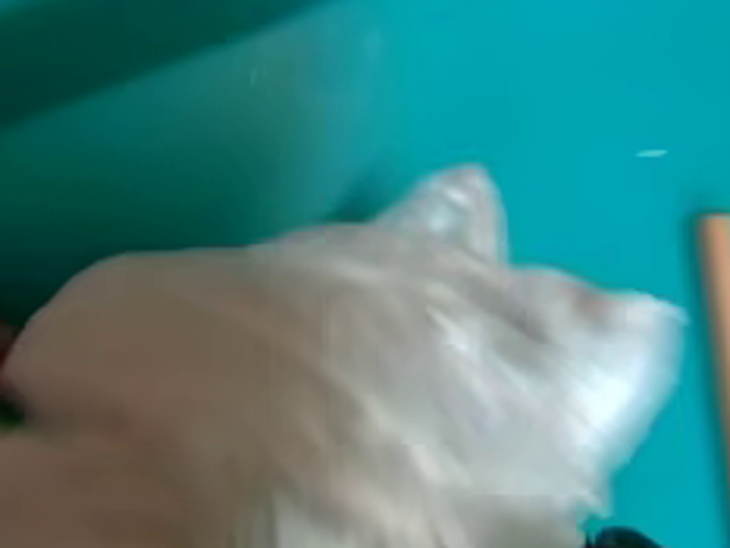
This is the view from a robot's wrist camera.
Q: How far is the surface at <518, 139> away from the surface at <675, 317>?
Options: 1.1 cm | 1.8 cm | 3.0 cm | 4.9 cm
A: 3.0 cm
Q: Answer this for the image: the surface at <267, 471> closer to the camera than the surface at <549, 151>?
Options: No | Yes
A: Yes
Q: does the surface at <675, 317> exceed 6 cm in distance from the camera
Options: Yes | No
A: Yes
